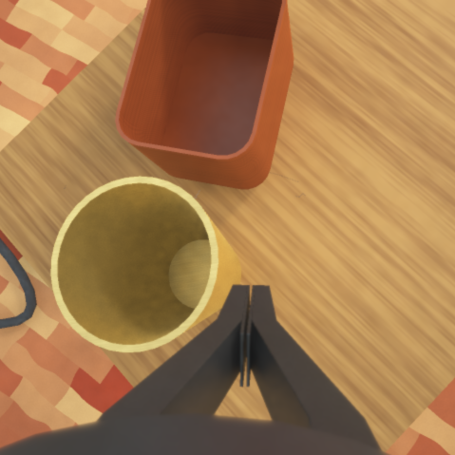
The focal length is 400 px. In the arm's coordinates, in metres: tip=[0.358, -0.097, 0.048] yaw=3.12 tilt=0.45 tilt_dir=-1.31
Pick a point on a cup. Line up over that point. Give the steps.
Cup: pixel (140, 265)
Where the gripper would land: (288, 301)
Error right in the image ≈ -0.085 m
Error up in the image ≈ 0.019 m
Image right, in the arm's axes = (cos(yaw), sin(yaw)) = (cos(3.12), sin(3.12)) = (-1.000, 0.022)
Image up, in the arm's axes = (-sin(yaw), cos(yaw)) = (-0.022, -1.000)
Move = error right · image right + error up · image up = -0.085 · (-1.000, 0.022) + 0.019 · (-0.022, -1.000) = (0.085, -0.021) m
Goal = tip + move = (0.358, -0.097) + (0.085, -0.021) = (0.443, -0.118) m
Distance to move = √(0.085² + (-0.021)²) = 0.088 m
Lined up before moving (within 0.02 m)? 0.088 ≥ 0.02, so no
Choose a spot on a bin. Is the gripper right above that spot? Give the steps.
Bin: pixel (209, 88)
Where the gripper would land: (288, 301)
Error right in the image ≈ -0.060 m
Error up in the image ≈ 0.152 m
Image right, in the arm's axes = (cos(yaw), sin(yaw)) = (cos(3.12), sin(3.12)) = (-1.000, 0.022)
Image up, in the arm's axes = (-sin(yaw), cos(yaw)) = (-0.022, -1.000)
Move = error right · image right + error up · image up = -0.060 · (-1.000, 0.022) + 0.152 · (-0.022, -1.000) = (0.057, -0.153) m
Goal = tip + move = (0.358, -0.097) + (0.057, -0.153) = (0.415, -0.250) m
Distance to move = √(0.057² + (-0.153)²) = 0.163 m
Lined up (within 0.02 m)? 0.163 ≥ 0.02, so no
